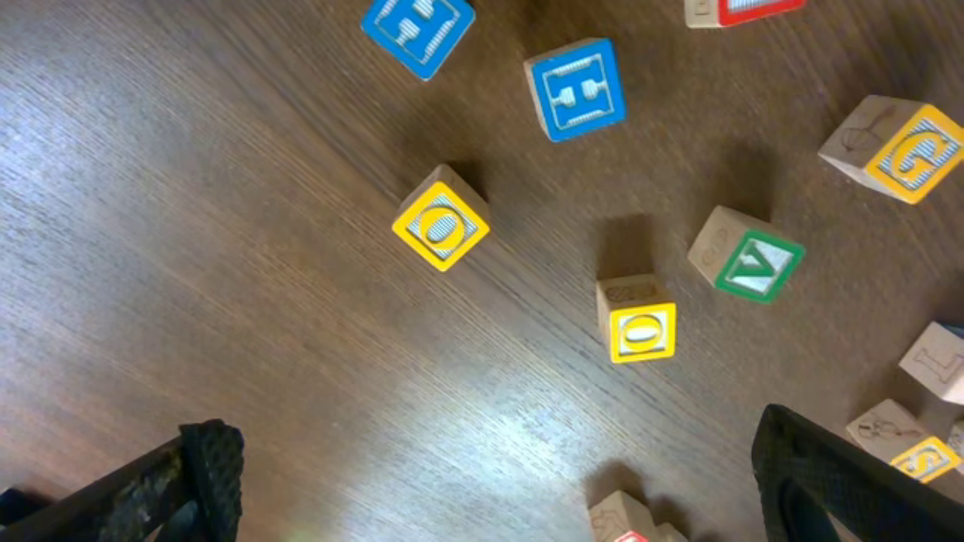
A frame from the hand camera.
1. Using the usual image convention with the origin at the top-left corner, which has a greater row index: the wooden letter block at pixel column 440, row 225 or the blue block at pixel column 574, row 76?
the wooden letter block
2. Putting the blue block at pixel column 574, row 76 into the spot the green-edged block at pixel column 758, row 270 currently occupies means moving it which way in the image, left or right?
right
3. Spin the picture a full turn in its own plane. Which side of the blue block at pixel column 574, row 76 is the green-edged block at pixel column 758, row 270 on then, left or right?
right
4. Suppose the yellow-faced wooden block at pixel column 634, row 301 is pushed on its right side, camera view. Does it slide toward the wooden letter block at pixel column 440, row 225?
yes
5. To make the wooden letter block at pixel column 440, row 225's bounding box enclose the yellow-faced wooden block at pixel column 634, row 301 as well, do you extend it on the left or right side?
right
